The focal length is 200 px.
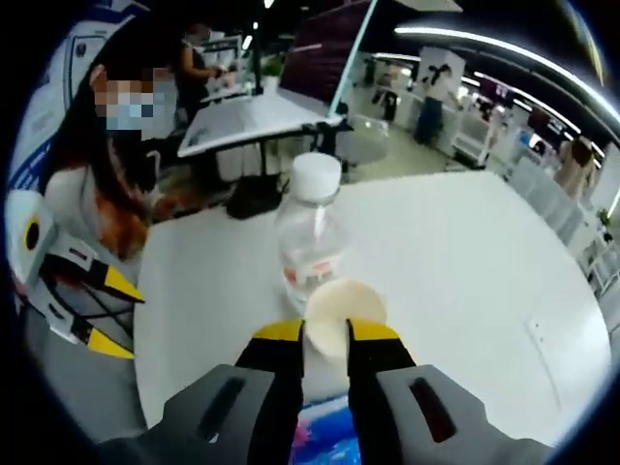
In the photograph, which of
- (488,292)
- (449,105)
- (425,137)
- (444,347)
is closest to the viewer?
(444,347)

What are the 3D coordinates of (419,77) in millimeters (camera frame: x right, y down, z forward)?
(1905, -2838, 2762)

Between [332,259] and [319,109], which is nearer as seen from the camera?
[332,259]

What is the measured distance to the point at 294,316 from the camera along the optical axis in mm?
224

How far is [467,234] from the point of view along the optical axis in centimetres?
34.3

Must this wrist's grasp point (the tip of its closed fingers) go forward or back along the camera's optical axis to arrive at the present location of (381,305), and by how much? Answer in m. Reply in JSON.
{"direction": "forward", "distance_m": 0.029}

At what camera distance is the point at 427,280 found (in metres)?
0.267

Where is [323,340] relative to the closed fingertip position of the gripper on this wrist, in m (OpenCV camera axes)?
(-0.008, 0.027, 0.007)

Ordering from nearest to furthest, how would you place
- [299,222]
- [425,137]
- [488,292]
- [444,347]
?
[299,222], [444,347], [488,292], [425,137]

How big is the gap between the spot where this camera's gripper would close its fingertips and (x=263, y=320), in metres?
0.129

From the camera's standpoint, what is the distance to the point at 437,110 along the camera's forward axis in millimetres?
2367

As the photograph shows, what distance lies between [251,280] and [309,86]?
13.99 inches

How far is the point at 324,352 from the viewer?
0.128 metres

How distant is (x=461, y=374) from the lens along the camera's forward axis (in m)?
0.160

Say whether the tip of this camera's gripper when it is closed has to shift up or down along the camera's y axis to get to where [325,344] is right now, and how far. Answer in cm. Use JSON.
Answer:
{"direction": "down", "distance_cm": 2.9}

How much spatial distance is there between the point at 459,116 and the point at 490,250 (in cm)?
253.2

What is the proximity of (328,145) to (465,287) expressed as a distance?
1.425ft

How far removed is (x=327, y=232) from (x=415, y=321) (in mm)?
179

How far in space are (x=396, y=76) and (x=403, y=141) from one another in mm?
1671

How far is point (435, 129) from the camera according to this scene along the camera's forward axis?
259.2 cm

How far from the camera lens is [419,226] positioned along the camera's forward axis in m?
0.351

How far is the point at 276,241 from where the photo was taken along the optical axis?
306mm

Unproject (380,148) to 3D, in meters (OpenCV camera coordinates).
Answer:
(0.498, -0.647, 1.539)

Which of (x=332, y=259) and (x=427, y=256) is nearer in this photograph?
(x=332, y=259)

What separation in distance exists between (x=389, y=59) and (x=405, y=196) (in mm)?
4339

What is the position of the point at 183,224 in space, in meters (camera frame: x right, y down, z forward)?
(-0.249, -0.007, 0.318)

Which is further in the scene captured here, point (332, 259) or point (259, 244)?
point (259, 244)
